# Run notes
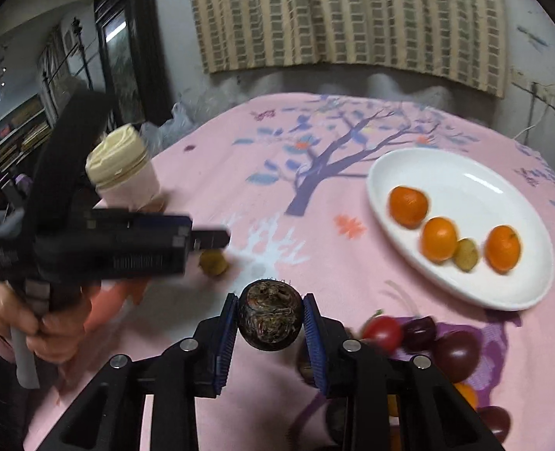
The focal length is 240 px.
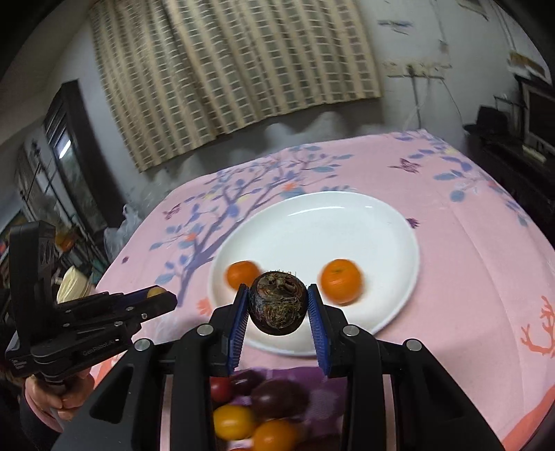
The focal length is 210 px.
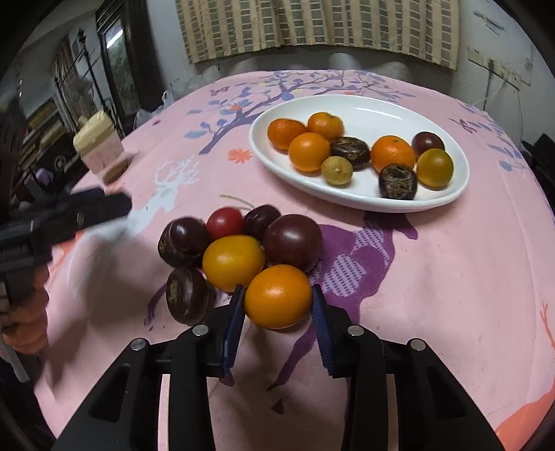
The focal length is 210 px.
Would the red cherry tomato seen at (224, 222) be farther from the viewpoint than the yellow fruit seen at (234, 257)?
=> Yep.
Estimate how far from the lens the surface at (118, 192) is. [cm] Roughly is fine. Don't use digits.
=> Ten centimetres.
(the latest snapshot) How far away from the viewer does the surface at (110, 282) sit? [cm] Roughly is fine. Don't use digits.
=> Sixteen centimetres.
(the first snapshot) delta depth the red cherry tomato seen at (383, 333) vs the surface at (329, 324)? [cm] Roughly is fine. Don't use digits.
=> Four centimetres.
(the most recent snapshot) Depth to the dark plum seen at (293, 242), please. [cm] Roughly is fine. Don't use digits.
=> Twelve centimetres.
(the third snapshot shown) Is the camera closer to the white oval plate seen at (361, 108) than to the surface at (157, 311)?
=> Nope.
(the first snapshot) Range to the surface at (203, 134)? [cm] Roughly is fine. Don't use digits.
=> Forty-seven centimetres.
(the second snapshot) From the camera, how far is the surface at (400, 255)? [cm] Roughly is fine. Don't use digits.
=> Twenty-two centimetres.
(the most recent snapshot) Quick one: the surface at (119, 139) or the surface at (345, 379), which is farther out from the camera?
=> The surface at (119, 139).
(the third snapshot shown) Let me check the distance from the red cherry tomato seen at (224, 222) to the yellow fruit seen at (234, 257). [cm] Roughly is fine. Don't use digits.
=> Four centimetres.
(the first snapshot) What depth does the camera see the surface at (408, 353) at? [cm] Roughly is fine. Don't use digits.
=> Thirteen centimetres.
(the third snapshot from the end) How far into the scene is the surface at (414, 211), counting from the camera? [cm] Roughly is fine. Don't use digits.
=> Nineteen centimetres.
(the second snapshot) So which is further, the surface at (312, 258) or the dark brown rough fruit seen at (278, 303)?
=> The surface at (312, 258).
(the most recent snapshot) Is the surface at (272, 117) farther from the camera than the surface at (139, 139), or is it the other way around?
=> The surface at (139, 139).
